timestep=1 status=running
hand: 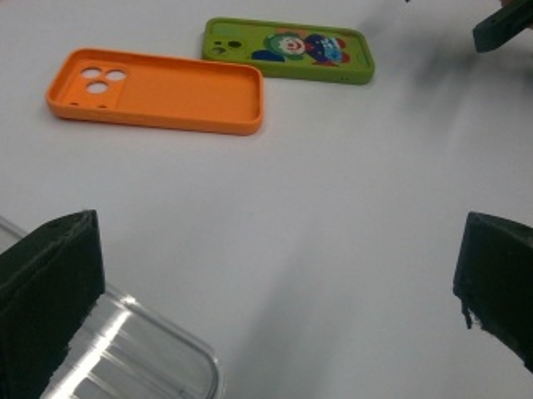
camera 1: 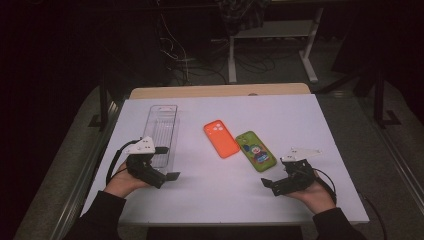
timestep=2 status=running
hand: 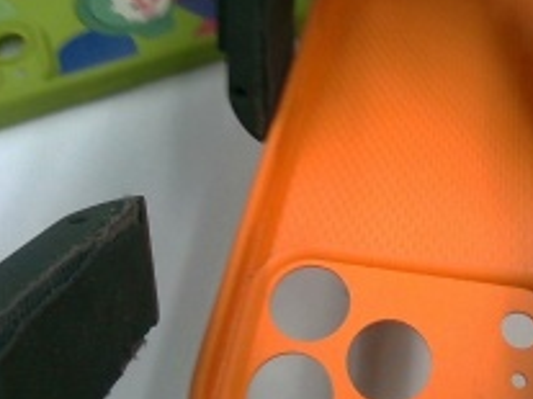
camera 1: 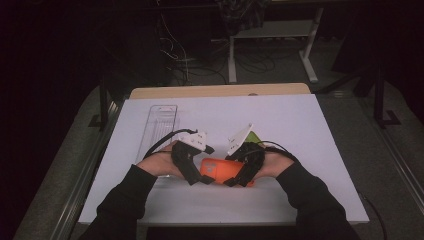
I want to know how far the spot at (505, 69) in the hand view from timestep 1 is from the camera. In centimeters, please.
37.0
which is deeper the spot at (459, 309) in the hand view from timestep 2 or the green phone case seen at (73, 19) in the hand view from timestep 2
green phone case seen at (73, 19) in the hand view from timestep 2
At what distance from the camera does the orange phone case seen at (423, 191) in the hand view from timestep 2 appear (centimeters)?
12.7
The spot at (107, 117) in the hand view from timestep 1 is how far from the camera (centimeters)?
24.5
